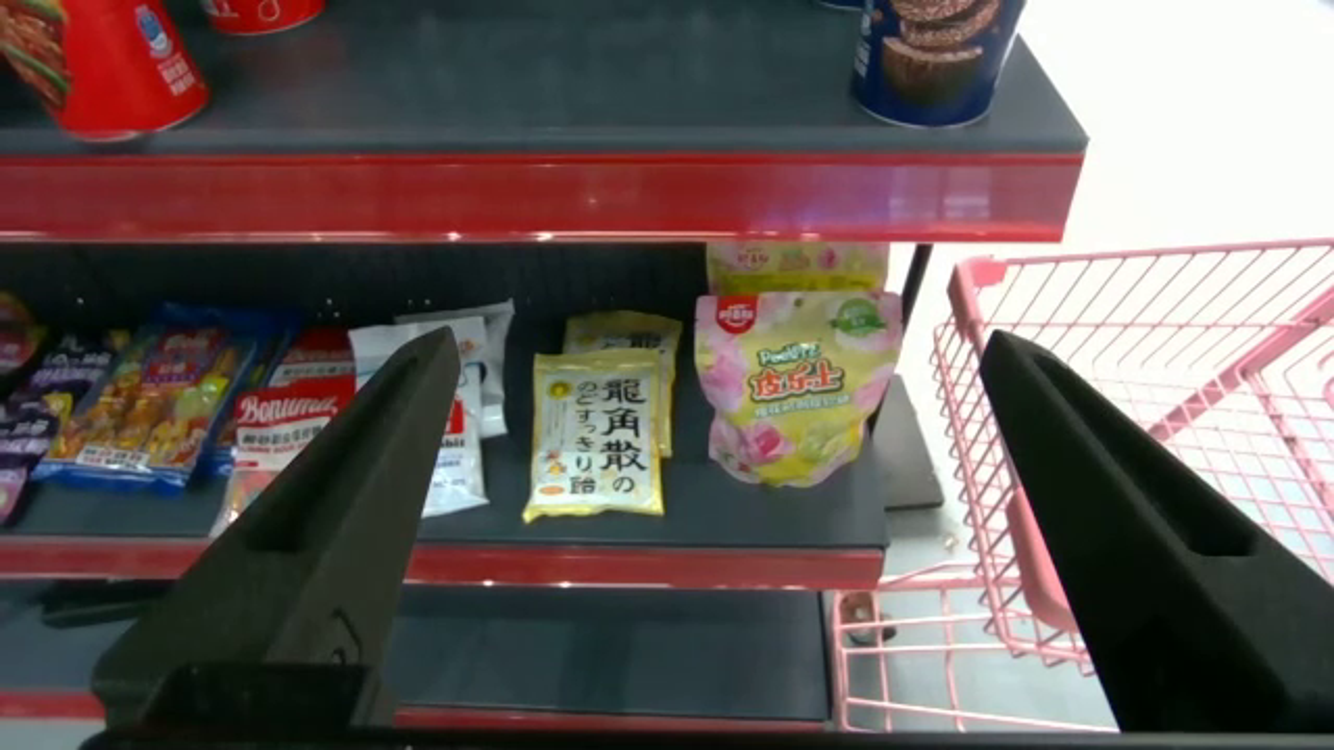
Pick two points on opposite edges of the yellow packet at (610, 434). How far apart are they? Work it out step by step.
Actual span ≈ 12.2 cm
Edges: (535, 436), (656, 434)
Apparent span = √((656 − 535)² + (436 − 434)²) = 121 px
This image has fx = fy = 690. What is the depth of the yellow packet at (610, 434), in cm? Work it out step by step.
Distance = focal length × actual span ÷ apparent span = 690 × 12.2 ÷ 121 = 69.6 cm
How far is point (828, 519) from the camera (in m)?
0.66
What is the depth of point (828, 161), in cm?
29.7
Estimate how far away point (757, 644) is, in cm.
101.6
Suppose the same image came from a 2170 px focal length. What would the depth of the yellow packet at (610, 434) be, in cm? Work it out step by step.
Distance = focal length × actual span ÷ apparent span = 2170 × 12.2 ÷ 121 = 218.8 cm
